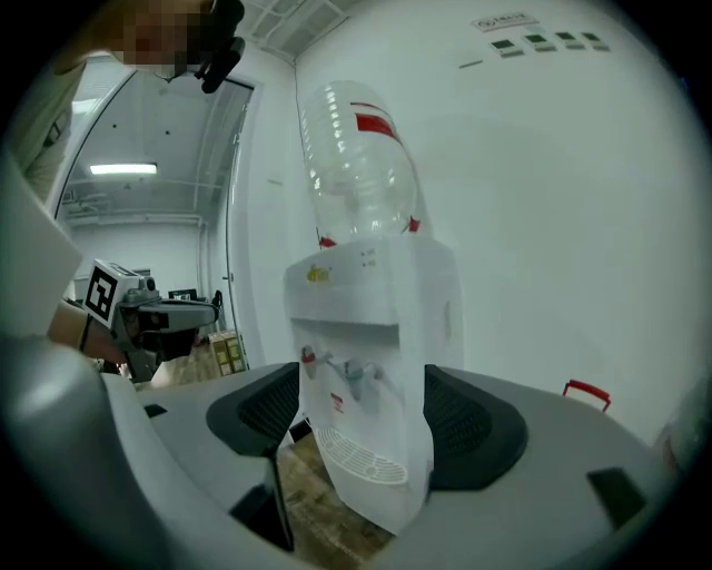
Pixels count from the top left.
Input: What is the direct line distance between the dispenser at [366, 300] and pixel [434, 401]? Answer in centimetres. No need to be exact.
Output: 14 cm.
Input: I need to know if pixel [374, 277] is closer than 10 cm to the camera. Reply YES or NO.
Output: NO.
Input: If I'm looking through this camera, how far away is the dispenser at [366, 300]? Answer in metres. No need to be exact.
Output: 0.20 m.
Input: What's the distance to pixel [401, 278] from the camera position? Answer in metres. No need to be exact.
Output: 0.17 m.
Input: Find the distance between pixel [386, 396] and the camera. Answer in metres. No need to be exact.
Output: 0.23 m.
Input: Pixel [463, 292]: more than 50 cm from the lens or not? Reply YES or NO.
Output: NO.
